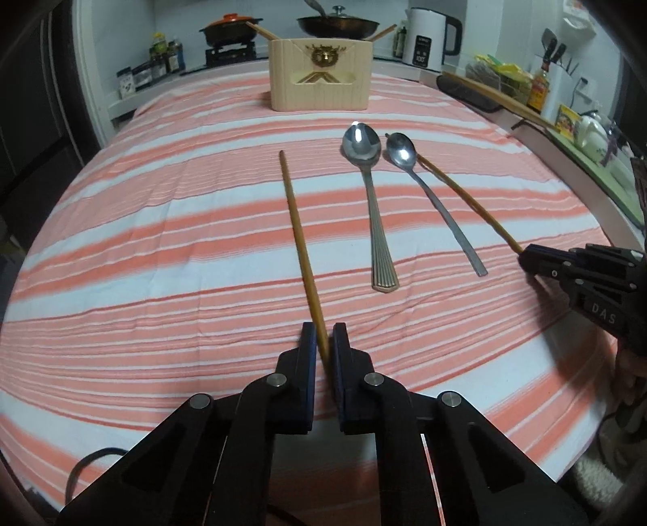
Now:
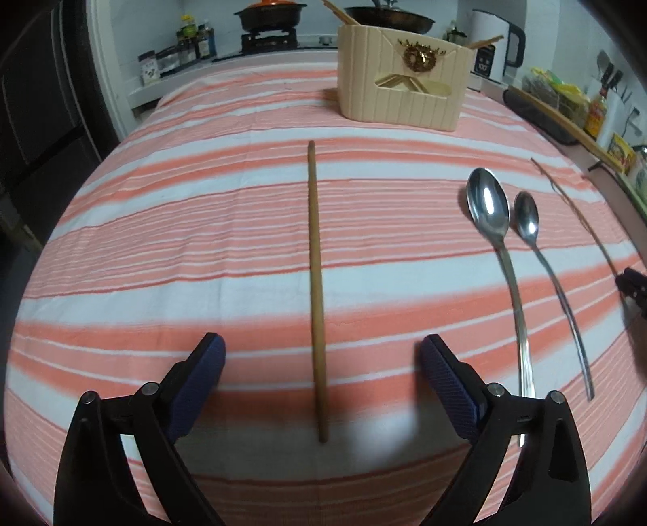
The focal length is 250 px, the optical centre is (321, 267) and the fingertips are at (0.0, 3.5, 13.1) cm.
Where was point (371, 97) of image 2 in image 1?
[290, 92]
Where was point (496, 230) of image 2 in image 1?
[361, 156]
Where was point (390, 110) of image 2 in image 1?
[306, 99]
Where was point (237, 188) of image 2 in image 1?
[187, 159]
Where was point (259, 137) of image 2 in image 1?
[207, 129]
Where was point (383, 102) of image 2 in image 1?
[300, 95]
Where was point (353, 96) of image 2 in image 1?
[277, 93]
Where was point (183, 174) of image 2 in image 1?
[152, 158]
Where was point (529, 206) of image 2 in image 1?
[402, 140]
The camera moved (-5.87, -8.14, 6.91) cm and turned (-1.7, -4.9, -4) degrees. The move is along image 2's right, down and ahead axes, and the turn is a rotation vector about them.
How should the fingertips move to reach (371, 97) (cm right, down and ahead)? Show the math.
Same point in image 1: (290, 92)
Lens distortion: too large to triangulate
Estimated depth ≈ 23.3 cm
Right of the camera ≈ 5.8 cm
Down from the camera ≈ -19.5 cm
From the fingertips = (right, down, depth) - fingertips = (5.8, -19.5, 23.3) - (0.0, 3.5, 13.1) = (5.8, -23.0, 10.2) cm
Is that point where the fingertips would close? no
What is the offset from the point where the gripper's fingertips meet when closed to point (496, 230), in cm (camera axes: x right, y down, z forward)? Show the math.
Same point in image 1: (361, 156)
Lens distortion: too large to triangulate
Estimated depth ≈ 14.9 cm
Right of the camera ≈ 12.9 cm
Down from the camera ≈ -2.8 cm
From the fingertips = (right, down, depth) - fingertips = (12.9, -2.8, 14.9) - (0.0, 3.5, 13.1) = (12.9, -6.3, 1.8) cm
Is that point where the fingertips would close? no
